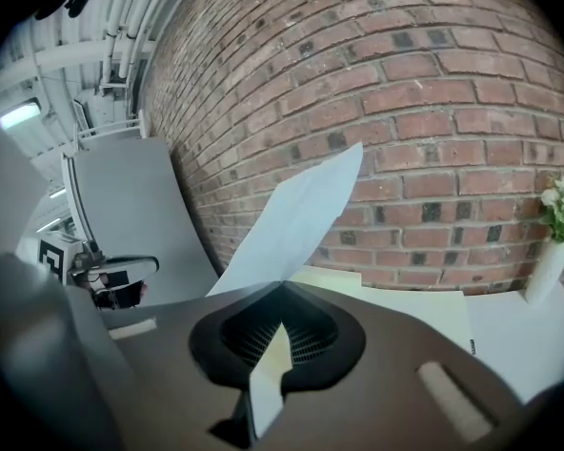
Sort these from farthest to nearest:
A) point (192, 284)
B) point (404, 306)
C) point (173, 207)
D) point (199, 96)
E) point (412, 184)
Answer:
point (192, 284)
point (173, 207)
point (199, 96)
point (404, 306)
point (412, 184)

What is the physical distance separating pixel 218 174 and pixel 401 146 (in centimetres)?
60.0

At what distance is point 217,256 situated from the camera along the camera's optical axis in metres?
0.93

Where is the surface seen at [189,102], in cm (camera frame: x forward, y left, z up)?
(46.2, 43.7, 55.9)

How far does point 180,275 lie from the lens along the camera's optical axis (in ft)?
2.26

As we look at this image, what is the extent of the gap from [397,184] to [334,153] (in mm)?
150

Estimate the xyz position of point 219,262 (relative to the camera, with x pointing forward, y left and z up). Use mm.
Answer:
(960, 437, -265)

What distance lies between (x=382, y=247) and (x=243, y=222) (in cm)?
49.4

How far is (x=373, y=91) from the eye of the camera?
178 mm

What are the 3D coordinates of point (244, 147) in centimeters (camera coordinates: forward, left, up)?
(40.8, 12.0, 24.5)

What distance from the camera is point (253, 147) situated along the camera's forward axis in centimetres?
38.9

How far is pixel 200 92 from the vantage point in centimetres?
40.0

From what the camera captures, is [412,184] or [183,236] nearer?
[412,184]

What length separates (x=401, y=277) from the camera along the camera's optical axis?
1.026 feet

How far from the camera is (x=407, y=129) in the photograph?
0.18 m

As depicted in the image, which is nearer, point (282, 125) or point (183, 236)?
point (282, 125)

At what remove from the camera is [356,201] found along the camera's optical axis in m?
0.30

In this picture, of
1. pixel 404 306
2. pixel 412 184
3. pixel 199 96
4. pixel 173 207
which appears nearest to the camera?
pixel 412 184

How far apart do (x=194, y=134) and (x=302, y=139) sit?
0.54 m

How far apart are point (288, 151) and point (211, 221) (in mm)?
601

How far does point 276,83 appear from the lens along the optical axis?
0.865 feet

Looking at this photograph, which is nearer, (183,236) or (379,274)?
(379,274)

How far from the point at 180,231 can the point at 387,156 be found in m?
0.92
